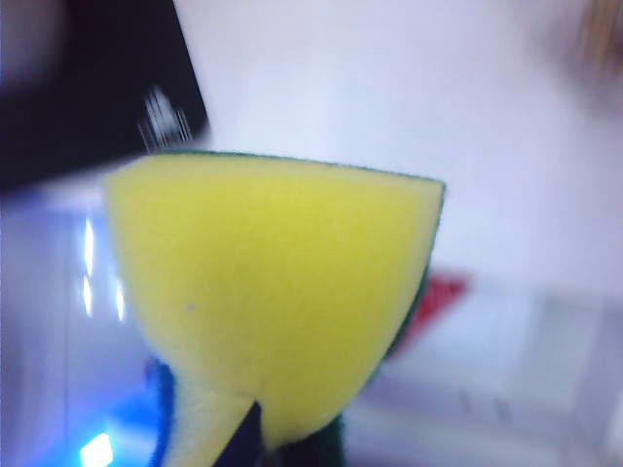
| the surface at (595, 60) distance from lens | 20.1 centimeters |
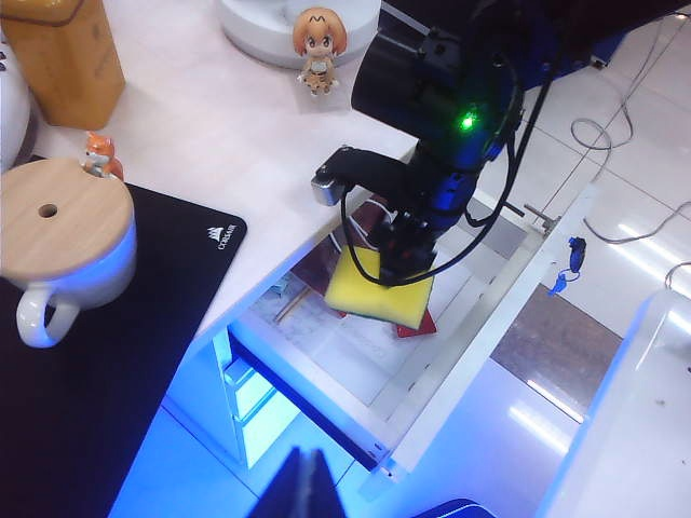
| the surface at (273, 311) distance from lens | 54.2 centimeters |
